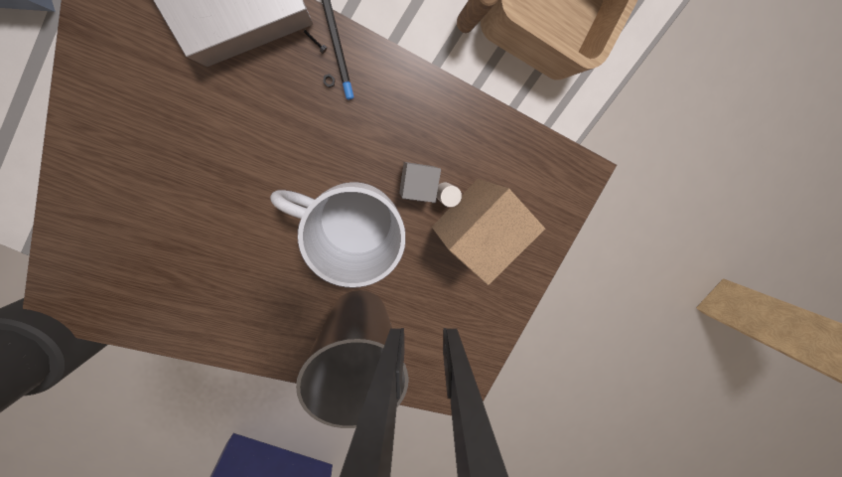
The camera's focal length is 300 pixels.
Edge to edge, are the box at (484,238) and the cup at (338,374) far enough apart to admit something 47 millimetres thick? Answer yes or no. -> Yes.
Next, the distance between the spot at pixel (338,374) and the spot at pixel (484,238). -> 199 millimetres.
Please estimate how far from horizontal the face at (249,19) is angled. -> 0°.
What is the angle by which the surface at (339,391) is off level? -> 83°.
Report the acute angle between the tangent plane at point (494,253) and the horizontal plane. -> 0°.
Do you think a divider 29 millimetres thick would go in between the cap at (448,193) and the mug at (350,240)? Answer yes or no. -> Yes.
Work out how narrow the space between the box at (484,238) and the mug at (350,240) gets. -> 38 millimetres.
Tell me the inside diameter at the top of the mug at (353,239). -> 80 millimetres.
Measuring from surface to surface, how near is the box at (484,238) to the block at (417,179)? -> 25 millimetres.
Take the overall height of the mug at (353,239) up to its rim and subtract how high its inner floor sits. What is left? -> 65 millimetres.
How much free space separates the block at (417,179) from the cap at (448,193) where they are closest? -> 5 millimetres.
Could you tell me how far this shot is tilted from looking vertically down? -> 20°.
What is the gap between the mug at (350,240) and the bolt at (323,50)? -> 114 millimetres.
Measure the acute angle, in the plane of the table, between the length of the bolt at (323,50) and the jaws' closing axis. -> 43°.
